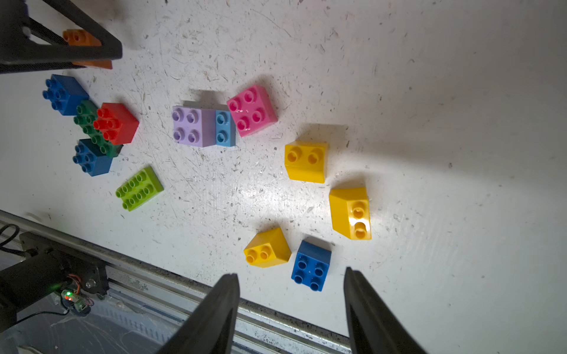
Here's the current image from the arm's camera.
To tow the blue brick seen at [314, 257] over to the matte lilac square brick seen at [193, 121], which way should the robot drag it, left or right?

left

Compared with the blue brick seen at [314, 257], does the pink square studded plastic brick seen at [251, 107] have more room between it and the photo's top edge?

no

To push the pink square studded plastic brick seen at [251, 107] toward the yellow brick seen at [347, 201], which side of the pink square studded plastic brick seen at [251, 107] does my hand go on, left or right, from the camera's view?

left

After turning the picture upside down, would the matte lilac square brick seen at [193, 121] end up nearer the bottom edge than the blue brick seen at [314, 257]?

yes

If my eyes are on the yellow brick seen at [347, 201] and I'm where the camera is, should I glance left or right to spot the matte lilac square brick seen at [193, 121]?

left

